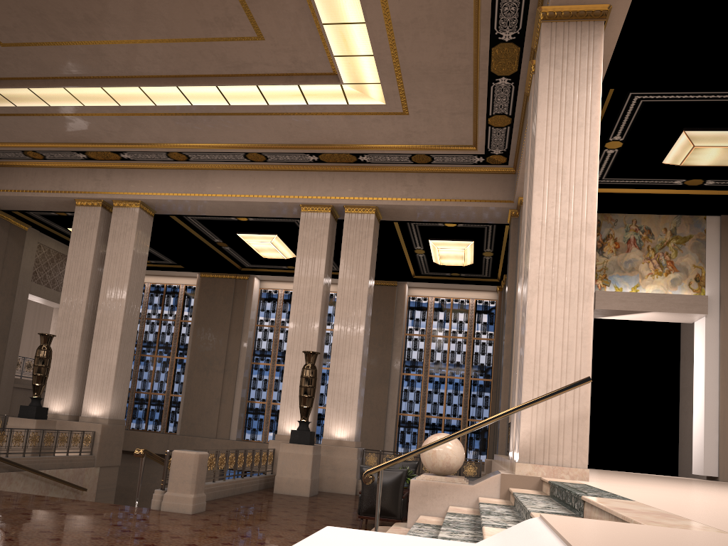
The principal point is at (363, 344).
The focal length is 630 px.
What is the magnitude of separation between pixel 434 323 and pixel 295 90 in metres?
10.9

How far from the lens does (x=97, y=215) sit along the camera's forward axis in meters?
15.3

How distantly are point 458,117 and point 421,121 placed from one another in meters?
0.73

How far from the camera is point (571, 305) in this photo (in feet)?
22.2

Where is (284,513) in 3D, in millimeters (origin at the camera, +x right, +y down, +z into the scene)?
(-1171, 2471, 9171)

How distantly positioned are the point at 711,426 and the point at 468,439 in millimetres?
8722

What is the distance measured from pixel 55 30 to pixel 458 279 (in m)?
13.1

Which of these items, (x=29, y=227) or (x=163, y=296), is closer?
(x=29, y=227)

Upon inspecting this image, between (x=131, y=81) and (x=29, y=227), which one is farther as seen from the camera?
(x=29, y=227)

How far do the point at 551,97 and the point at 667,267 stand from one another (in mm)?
7204

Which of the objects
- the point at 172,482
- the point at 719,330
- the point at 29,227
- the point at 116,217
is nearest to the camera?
the point at 172,482

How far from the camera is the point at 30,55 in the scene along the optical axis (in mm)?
11274

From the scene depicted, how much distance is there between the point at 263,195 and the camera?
1448 cm

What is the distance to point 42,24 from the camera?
1032cm

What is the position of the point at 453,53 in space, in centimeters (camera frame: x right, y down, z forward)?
(141, -461, 991)

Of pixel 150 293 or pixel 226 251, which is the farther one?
pixel 150 293

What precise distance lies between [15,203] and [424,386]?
508 inches

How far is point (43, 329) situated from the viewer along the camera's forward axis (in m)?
23.4

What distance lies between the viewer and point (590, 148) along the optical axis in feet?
23.0

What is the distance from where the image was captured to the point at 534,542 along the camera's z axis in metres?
2.12

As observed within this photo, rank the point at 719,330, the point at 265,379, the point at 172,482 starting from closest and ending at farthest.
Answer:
the point at 172,482, the point at 719,330, the point at 265,379

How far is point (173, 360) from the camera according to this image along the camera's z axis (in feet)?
73.2

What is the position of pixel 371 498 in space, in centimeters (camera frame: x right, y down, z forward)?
(10, 203, 829)
